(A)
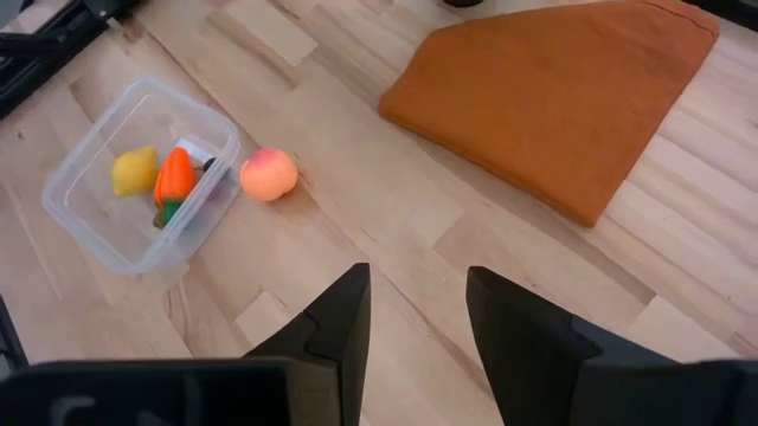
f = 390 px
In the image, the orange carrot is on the left.
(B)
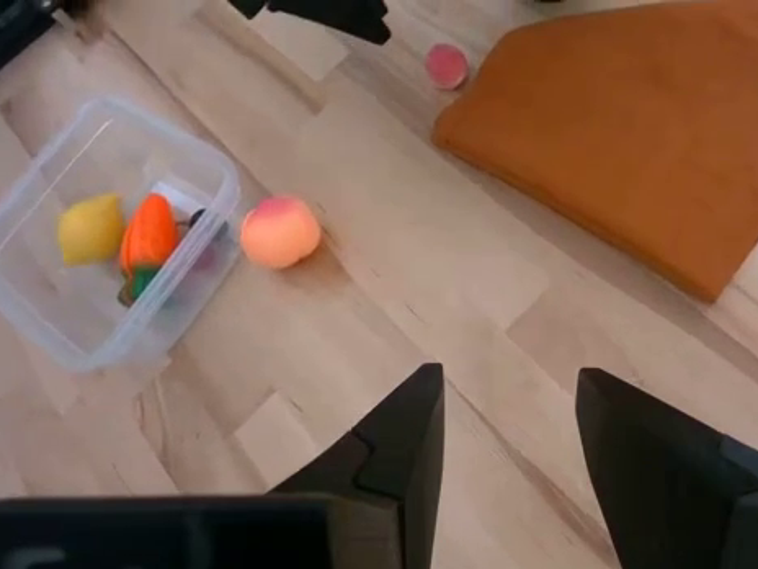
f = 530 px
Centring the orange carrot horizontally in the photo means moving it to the right.
